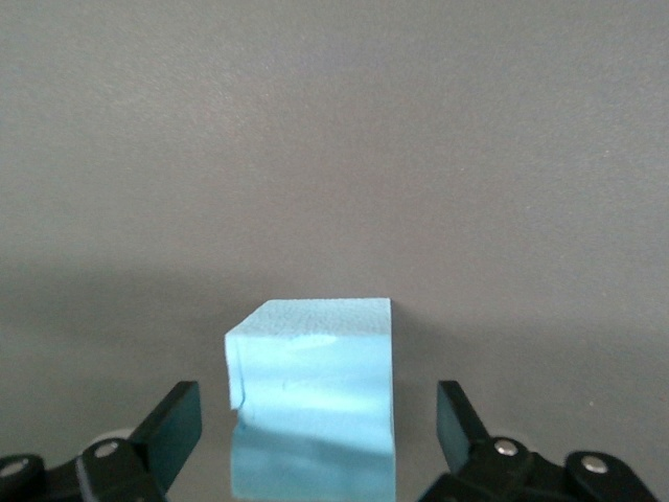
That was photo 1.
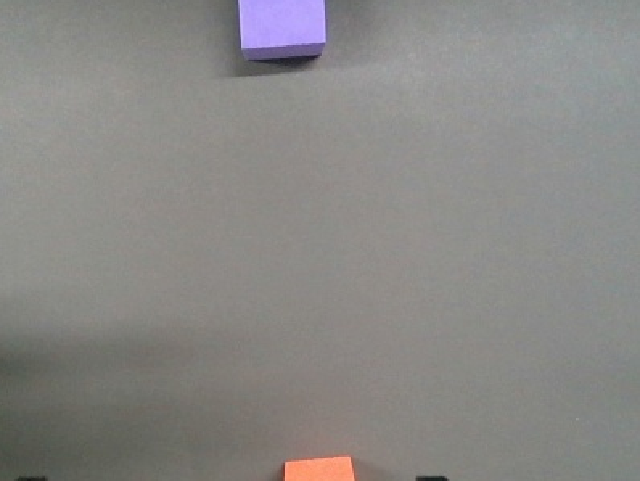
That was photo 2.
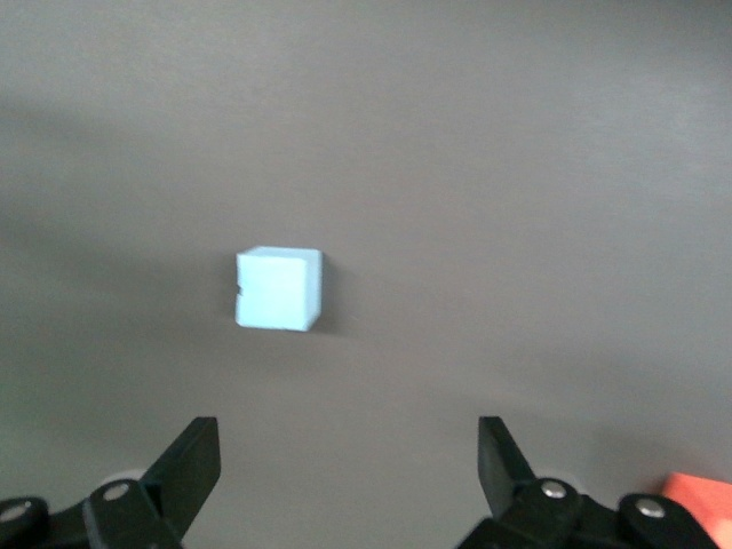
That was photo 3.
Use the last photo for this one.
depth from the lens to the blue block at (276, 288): 37 cm.
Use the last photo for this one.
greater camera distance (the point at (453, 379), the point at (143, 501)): The point at (453, 379).
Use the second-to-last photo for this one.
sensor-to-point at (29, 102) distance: 51 cm.
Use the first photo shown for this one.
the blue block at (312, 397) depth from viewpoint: 13 cm.
